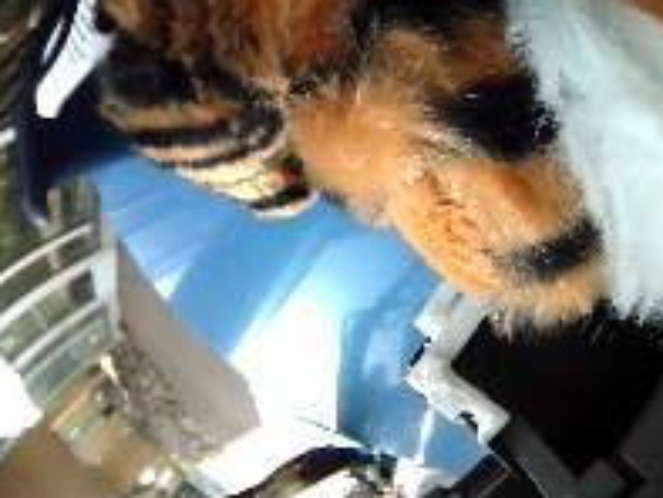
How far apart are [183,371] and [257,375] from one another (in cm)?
300.9

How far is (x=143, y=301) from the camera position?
2294 mm

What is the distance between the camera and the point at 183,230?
0.600 feet

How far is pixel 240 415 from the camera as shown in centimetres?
213.4

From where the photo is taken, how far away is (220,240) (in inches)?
6.50

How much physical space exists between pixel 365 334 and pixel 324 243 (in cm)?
5.6

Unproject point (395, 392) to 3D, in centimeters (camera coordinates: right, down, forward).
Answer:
(4.0, 9.2, 14.5)

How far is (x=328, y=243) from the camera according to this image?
127mm

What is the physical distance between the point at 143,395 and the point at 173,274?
5.706 metres

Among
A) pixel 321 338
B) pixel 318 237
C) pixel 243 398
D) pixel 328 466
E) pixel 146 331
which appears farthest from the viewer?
pixel 146 331

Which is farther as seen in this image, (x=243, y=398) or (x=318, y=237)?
(x=243, y=398)

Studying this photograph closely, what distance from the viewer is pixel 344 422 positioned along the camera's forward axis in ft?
0.610

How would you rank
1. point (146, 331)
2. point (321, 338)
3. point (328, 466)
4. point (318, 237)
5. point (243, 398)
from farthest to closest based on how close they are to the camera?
point (146, 331) → point (243, 398) → point (328, 466) → point (321, 338) → point (318, 237)

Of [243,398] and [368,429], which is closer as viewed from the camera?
[368,429]

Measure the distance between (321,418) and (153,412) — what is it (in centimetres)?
622.6

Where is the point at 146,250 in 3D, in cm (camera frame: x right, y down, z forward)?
(-18.5, -0.4, 22.9)

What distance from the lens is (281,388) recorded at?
0.206 meters

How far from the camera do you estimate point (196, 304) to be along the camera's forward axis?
0.217 m

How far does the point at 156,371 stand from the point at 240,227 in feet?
14.211

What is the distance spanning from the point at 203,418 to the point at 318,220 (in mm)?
4142

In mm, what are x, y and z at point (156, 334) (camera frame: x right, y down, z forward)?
(-1952, 864, 2442)

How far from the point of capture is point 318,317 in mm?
149

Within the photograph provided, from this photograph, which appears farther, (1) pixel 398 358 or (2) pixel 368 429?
(2) pixel 368 429
